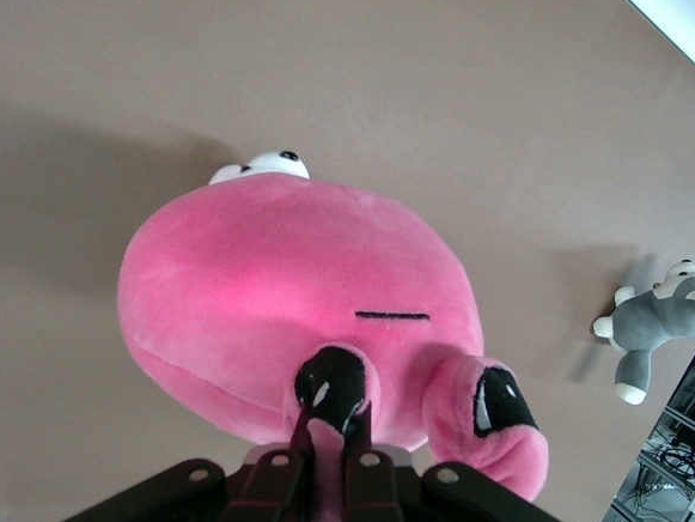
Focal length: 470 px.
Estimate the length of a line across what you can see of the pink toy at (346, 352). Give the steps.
Physical size ≈ 12.1 cm
Endpoints: (254, 441), (451, 253)
Apparent size = √((451 - 254)² + (441 - 253)²) = 272 px
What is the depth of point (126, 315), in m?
0.20
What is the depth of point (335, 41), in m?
0.51
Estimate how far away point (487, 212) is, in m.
0.68
